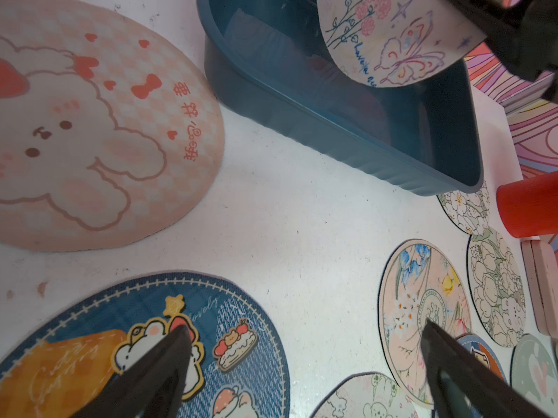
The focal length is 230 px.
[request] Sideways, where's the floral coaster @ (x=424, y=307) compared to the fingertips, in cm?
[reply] right by 15.1
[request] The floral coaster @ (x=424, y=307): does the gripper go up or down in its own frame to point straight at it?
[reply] down
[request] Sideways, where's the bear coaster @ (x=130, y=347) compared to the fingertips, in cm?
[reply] left by 10.9
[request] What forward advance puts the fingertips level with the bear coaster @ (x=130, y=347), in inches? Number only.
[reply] 1.3
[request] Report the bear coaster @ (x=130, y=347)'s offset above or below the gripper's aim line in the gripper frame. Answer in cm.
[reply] down by 5.4
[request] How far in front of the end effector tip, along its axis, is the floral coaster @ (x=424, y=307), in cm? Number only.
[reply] 14.3
